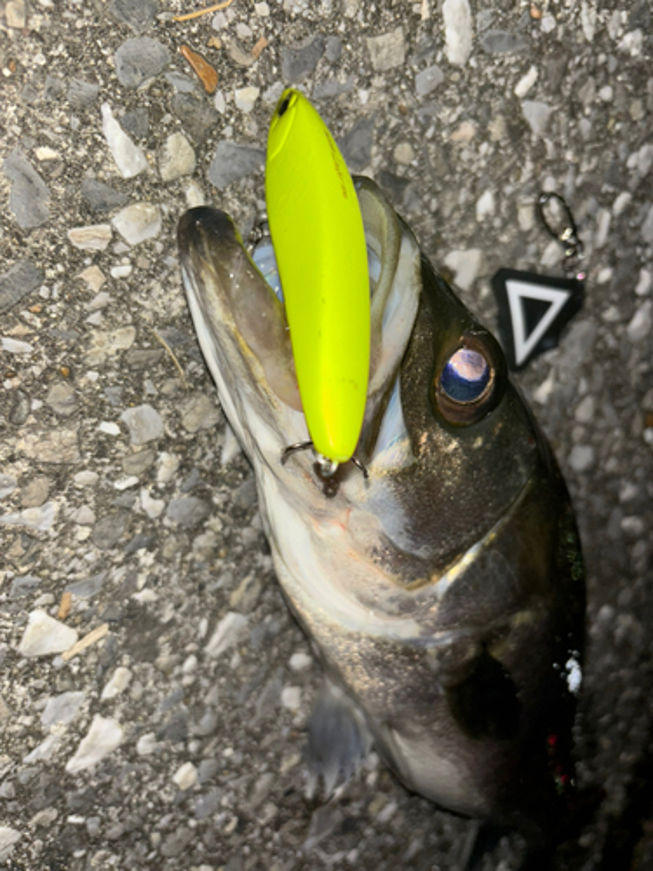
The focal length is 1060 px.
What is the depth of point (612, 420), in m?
0.404
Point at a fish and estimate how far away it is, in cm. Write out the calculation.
Location: (413, 532)
Endpoints: (209, 208), (528, 835)
Size in the image = √((528 − 209)² + (835 − 208)²) = 703 px
Physical size ≈ 20.4 cm
Depth = focal length × physical size / size in the image = 1060 × 20.4 / 703 = 30.8 cm
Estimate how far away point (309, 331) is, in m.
0.258
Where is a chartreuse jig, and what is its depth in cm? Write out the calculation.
Location: (321, 277)
Endpoints: (296, 93), (342, 462)
Size in the image = √((342 − 296)² + (462 − 93)²) = 372 px
Physical size ≈ 9.2 cm
Depth = focal length × physical size / size in the image = 1060 × 9.2 / 372 = 26.2 cm
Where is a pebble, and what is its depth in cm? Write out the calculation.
Location: (122, 147)
Endpoints: (101, 107), (136, 175)
Size in the image = √((136 − 101)² + (175 − 107)²) = 76 px
Physical size ≈ 2.2 cm
Depth = focal length × physical size / size in the image = 1060 × 2.2 / 76 = 30.7 cm
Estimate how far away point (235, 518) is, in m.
0.350
